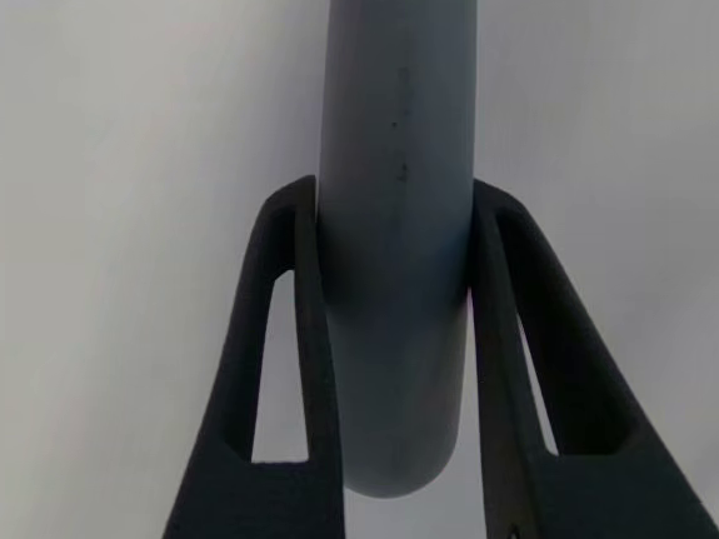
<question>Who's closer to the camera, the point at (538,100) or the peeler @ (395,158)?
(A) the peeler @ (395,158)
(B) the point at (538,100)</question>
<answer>(A)</answer>
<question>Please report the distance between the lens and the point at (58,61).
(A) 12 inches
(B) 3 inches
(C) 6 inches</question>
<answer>(C)</answer>
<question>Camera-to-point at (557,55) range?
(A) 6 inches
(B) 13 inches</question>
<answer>(A)</answer>
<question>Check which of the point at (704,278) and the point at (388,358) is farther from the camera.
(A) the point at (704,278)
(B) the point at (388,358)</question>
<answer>(A)</answer>
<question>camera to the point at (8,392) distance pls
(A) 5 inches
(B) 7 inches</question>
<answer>(B)</answer>
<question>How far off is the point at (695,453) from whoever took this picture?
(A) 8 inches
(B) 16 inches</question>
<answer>(A)</answer>
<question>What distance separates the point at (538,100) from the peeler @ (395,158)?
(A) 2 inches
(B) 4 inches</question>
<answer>(A)</answer>
